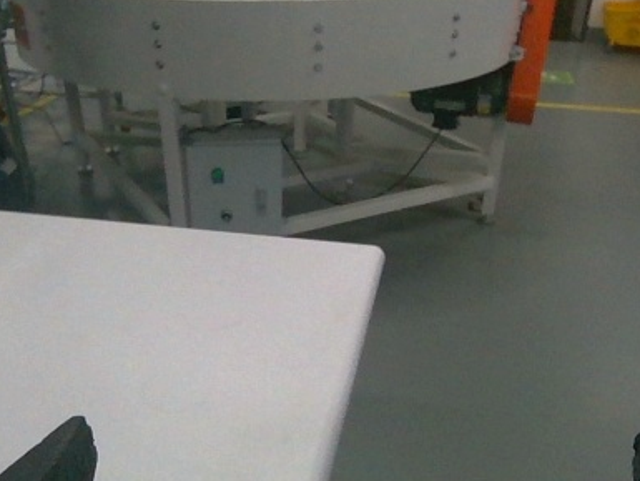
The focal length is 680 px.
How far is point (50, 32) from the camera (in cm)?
170.4
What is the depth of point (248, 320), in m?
0.579
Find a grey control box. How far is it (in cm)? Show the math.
Location: (231, 162)
Endpoints: (188, 181), (281, 181)
Size in the image = 281 - 188 = 93 px
Physical size ~ 24.8 cm
Depth = focal length * physical size / size in the image = 680 * 24.8 / 93 = 181.3 cm
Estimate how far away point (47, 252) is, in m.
0.689
